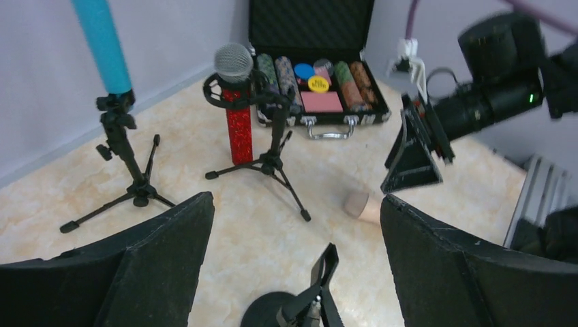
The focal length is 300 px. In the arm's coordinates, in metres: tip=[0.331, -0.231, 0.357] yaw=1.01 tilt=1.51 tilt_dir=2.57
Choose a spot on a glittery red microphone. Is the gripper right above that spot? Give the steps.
Glittery red microphone: pixel (234, 60)
Where the gripper would land: (261, 318)
Offset right in the image ≈ -0.065 m
Offset up in the image ≈ 0.265 m
Image right, in the arm's axes = (cos(yaw), sin(yaw)) = (cos(1.01), sin(1.01)) = (0.532, 0.847)
Image up, in the arm's axes = (-sin(yaw), cos(yaw)) = (-0.847, 0.532)
Move = offset right · image right + offset up · image up = -0.065 · (0.532, 0.847) + 0.265 · (-0.847, 0.532) = (-0.259, 0.086) m
Goal = tip + move = (0.331, -0.231) + (-0.259, 0.086) = (0.072, -0.145) m
Length of the move = √((-0.259)² + 0.086²) = 0.273 m
Lined up (within 0.02 m)? 0.273 ≥ 0.02, so no
